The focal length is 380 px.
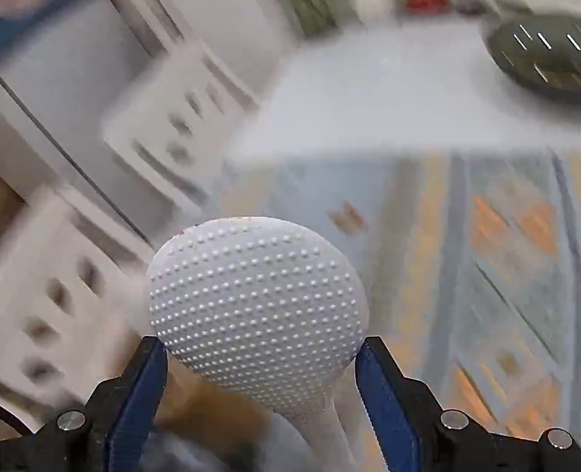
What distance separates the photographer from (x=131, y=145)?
0.594 metres

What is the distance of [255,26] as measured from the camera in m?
0.787

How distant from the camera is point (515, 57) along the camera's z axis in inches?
17.99

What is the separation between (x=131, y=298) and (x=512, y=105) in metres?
0.604

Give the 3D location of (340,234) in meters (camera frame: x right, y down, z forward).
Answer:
(0.056, -0.002, 0.429)

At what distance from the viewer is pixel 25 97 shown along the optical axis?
0.781 metres

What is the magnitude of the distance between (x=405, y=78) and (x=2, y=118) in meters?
0.954

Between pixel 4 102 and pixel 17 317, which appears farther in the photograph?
pixel 4 102

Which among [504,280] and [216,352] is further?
[504,280]

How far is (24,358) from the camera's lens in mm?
430

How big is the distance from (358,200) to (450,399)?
259 mm

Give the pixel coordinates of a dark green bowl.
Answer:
[561, 57]

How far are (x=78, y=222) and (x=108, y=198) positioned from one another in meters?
0.551

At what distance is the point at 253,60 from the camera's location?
861mm

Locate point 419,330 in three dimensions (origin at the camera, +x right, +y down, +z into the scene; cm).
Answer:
(11.6, 8.2, 31.6)

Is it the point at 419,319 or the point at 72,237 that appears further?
the point at 72,237

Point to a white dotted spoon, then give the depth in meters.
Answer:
[258, 298], 0.107 meters

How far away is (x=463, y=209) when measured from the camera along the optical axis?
38.3 cm

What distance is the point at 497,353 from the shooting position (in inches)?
10.77
